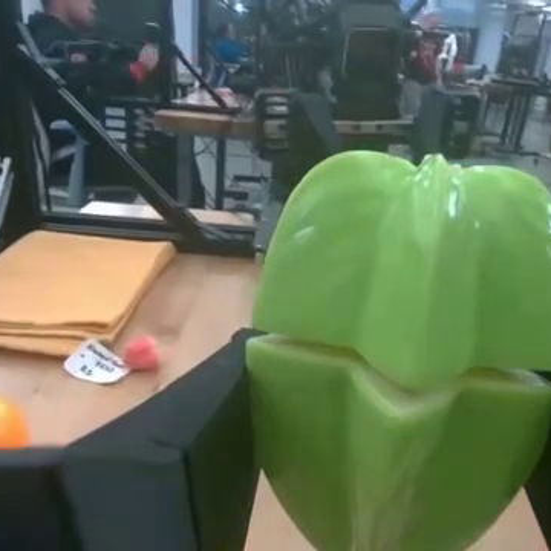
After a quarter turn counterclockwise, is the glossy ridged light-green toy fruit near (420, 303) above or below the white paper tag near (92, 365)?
above
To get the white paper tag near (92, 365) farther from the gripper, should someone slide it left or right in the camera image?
left
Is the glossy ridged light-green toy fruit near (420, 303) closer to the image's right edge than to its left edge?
yes
